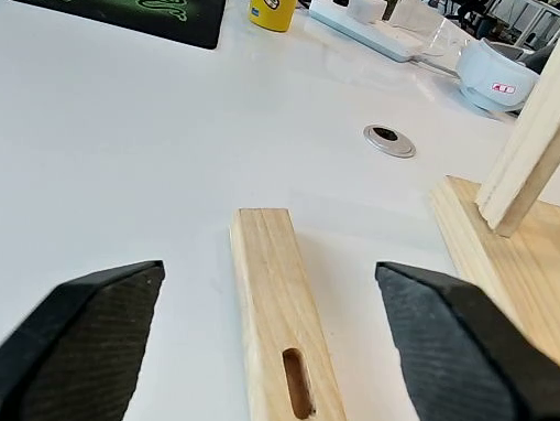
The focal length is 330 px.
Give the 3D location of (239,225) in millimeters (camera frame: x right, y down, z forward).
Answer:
(-24, 9, 191)

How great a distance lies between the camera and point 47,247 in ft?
0.554

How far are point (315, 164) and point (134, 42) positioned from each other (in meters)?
0.253

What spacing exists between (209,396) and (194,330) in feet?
0.107

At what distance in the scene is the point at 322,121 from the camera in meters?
0.373

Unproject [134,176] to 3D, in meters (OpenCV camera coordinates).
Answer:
(-0.099, -0.023, 0.227)

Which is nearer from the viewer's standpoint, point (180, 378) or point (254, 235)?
point (180, 378)

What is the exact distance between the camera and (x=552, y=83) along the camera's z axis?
21.5 cm

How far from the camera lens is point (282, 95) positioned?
39.4cm

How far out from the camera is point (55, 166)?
0.700 feet

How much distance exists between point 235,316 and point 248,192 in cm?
10.6

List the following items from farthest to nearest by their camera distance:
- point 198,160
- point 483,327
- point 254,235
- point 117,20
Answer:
point 117,20 → point 198,160 → point 254,235 → point 483,327

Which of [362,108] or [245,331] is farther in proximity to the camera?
[362,108]

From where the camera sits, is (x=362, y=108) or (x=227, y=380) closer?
(x=227, y=380)

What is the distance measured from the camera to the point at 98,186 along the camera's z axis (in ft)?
0.691

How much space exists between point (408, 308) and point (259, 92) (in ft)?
1.136

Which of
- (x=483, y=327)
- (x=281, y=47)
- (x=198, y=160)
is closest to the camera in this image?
(x=483, y=327)

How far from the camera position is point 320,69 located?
1.613ft

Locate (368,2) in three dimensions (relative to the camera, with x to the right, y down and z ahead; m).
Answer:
(0.153, -0.362, 0.643)

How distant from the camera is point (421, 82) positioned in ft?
1.935

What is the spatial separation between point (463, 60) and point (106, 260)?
0.625 metres

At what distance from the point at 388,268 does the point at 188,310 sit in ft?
0.369

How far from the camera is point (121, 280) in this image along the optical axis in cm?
7.3
